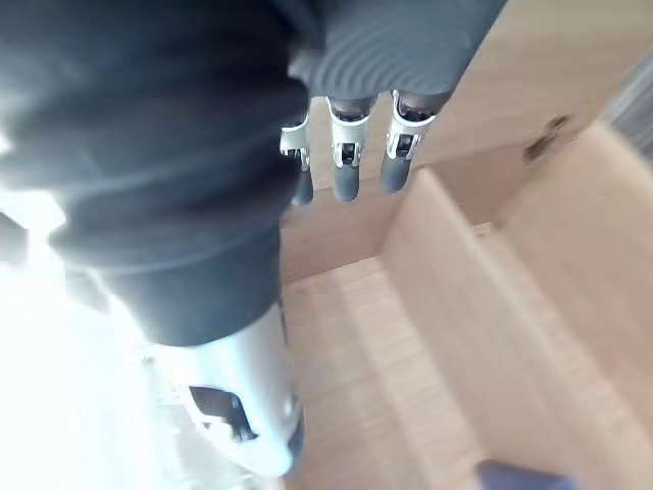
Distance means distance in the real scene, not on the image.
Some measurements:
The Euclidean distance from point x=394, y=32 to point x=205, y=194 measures 7.1 centimetres.
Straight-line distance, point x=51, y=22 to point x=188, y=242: 5.4 centimetres.
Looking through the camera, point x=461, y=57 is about 10.0 centimetres away.
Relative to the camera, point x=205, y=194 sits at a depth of 8.5 centimetres.
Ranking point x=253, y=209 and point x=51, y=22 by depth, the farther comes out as point x=253, y=209.
